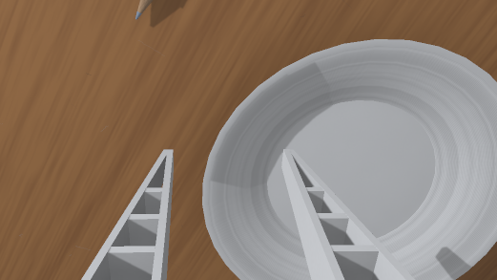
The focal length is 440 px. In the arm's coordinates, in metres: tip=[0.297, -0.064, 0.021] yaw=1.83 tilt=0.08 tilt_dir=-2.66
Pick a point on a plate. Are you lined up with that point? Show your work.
Plate: pixel (376, 155)
Going straight down, the gripper lands at: (219, 73)
Error right in the picture: about 0.080 m
Error up in the picture: about -0.041 m
Picture right, in the arm's axes = (cos(yaw), sin(yaw)) = (cos(1.83), sin(1.83)) = (-0.256, 0.967)
Picture up, in the arm's axes = (-sin(yaw), cos(yaw)) = (-0.967, -0.256)
Move = error right * picture right + error up * picture up = 0.080 * (-0.256, 0.967) + (-0.041) * (-0.967, -0.256) = (0.019, 0.088) m
Target = tip + move = (0.297, -0.064) + (0.019, 0.088) = (0.316, 0.024) m
Distance to move = sqrt(0.019^2 + 0.088^2) = 0.090 m
Lined up (within 0.02 m)? 0.090 >= 0.02, so no
